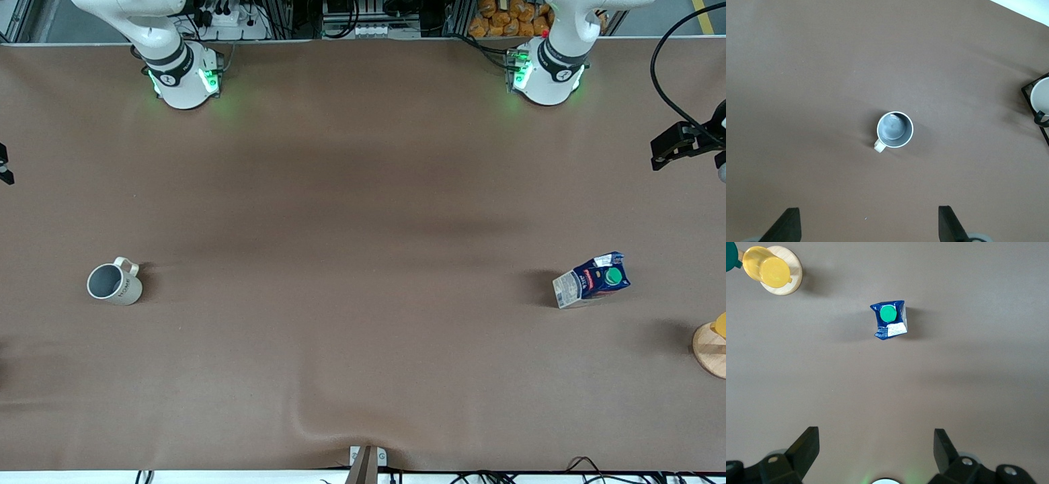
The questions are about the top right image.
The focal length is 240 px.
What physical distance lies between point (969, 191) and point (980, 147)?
0.126 m

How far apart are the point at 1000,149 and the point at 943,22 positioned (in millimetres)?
373

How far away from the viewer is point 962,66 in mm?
620

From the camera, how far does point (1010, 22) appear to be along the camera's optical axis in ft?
2.023

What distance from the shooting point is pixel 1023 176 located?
0.644 m

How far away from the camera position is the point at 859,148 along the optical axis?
2.052 feet

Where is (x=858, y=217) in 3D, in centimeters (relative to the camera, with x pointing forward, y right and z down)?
(63.6, -8.0, 26.5)

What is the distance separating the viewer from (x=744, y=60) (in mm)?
600

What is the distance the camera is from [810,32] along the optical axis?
1.974ft

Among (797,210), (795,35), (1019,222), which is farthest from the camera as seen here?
(1019,222)

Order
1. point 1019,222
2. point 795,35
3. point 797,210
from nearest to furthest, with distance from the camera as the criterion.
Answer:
point 797,210
point 795,35
point 1019,222

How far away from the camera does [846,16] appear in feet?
1.976

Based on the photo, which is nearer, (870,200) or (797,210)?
(797,210)

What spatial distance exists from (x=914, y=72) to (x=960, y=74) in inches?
4.75

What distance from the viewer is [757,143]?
0.614m

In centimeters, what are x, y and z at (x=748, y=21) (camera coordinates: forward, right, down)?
(59.4, -35.4, -25.4)

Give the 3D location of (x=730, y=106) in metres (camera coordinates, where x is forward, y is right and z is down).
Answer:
(0.605, -0.411, -0.039)

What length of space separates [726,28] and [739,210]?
480mm

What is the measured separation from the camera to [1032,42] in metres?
0.622

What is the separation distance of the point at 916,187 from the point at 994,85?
13.57 inches

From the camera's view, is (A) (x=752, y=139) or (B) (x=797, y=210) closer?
(B) (x=797, y=210)

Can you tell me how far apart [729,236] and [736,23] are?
22.46 inches

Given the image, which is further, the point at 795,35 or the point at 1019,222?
the point at 1019,222
